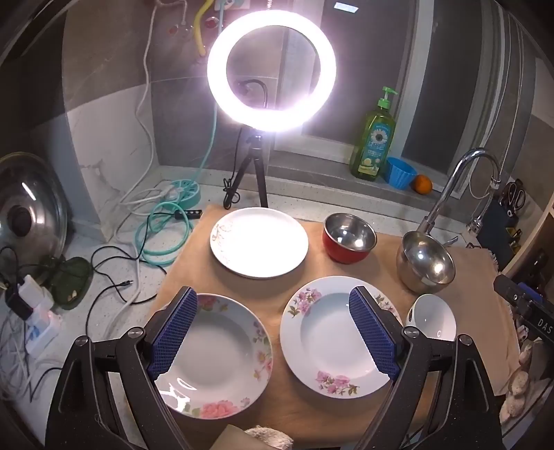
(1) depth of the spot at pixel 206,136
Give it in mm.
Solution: 530 millimeters
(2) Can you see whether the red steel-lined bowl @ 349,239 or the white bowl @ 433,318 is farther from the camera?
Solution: The red steel-lined bowl
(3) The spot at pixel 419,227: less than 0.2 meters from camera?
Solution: No
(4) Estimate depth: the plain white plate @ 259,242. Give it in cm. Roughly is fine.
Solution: 41 centimeters
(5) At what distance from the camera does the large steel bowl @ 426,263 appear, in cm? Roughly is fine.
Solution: 37 centimeters
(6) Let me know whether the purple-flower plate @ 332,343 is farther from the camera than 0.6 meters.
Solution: No
